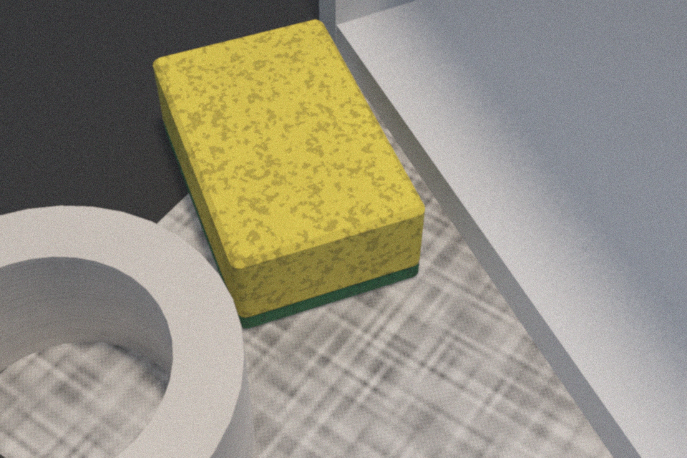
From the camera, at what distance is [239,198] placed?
34.3 centimetres

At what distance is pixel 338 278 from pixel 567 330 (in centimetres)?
7.7

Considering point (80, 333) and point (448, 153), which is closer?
point (80, 333)

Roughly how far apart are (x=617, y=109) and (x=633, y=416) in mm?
132

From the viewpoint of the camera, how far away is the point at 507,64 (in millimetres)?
415

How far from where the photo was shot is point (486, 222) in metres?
0.365

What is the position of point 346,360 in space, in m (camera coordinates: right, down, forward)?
(0.001, 0.044, 0.349)

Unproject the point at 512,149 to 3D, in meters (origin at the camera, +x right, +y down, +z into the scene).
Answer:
(0.063, -0.030, 0.387)

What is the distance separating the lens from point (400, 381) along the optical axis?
0.344m

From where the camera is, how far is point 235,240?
0.332 m

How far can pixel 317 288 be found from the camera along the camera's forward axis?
35.2 cm

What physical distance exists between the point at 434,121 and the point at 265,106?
67 millimetres

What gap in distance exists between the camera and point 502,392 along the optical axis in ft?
1.121

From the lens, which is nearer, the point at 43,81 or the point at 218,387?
the point at 218,387

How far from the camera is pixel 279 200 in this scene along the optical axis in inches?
13.50

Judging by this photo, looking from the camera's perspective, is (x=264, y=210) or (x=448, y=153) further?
(x=448, y=153)

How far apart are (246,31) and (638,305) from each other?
0.682 ft
